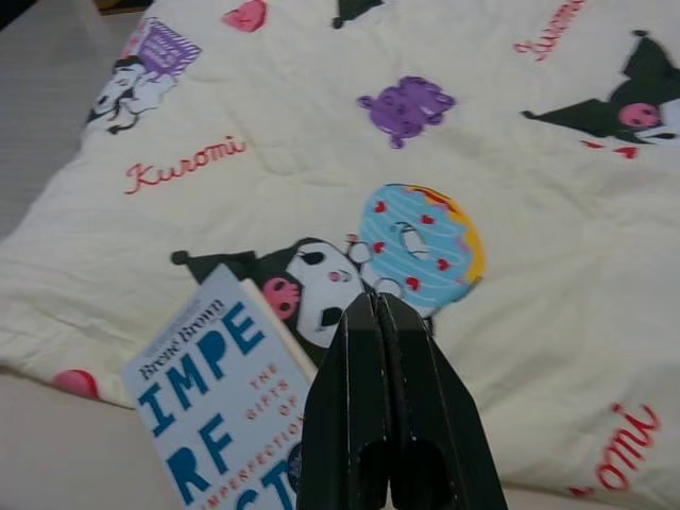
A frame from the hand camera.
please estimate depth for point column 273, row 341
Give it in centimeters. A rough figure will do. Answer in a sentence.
I'd estimate 33cm.
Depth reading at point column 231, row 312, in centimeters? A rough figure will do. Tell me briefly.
Estimated at 35cm.
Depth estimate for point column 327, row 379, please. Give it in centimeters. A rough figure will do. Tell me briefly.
8cm or so.
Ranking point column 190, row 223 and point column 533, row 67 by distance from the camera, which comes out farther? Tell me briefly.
Probably point column 533, row 67.
